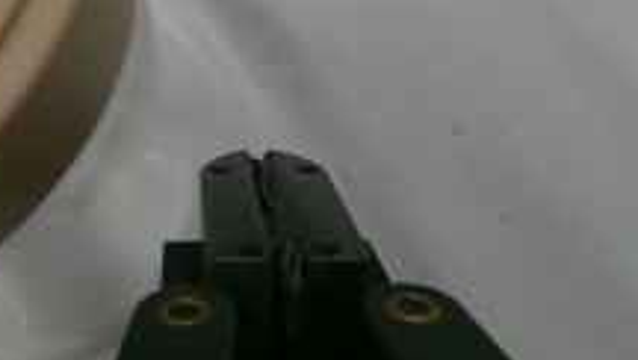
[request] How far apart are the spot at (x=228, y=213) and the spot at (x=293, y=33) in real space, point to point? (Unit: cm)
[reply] It's about 8.1 cm.
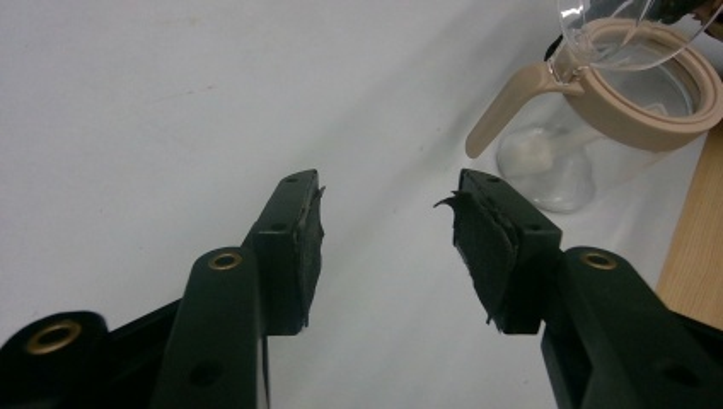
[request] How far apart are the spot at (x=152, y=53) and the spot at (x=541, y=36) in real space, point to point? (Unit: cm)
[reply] It's about 32.8 cm.
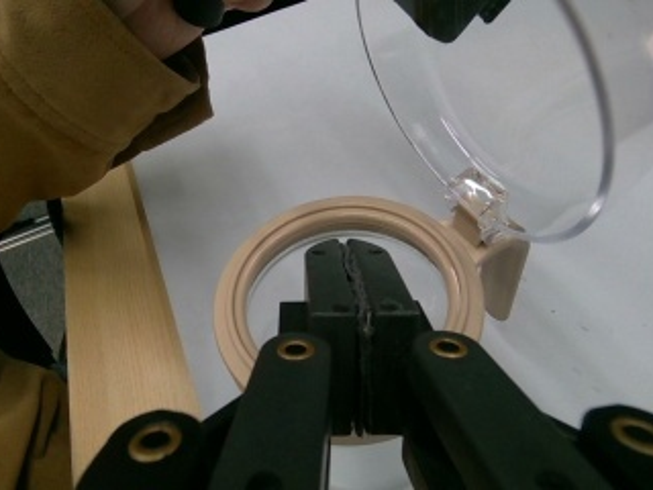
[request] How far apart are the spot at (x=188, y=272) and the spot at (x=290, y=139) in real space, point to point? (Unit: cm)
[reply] It's about 12.9 cm.
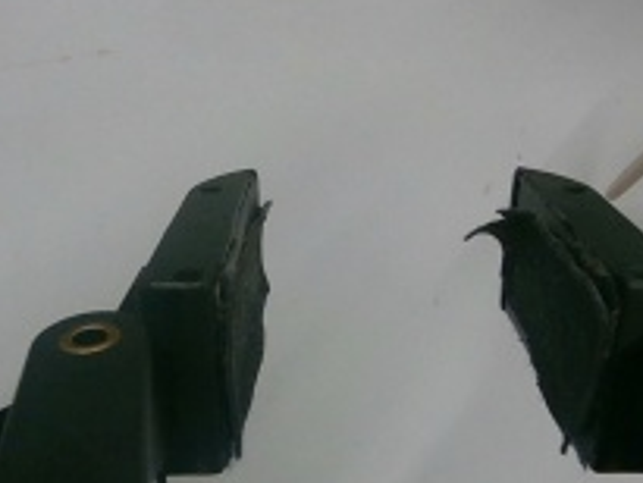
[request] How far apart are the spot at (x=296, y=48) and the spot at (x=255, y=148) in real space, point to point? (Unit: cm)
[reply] It's about 5.7 cm.
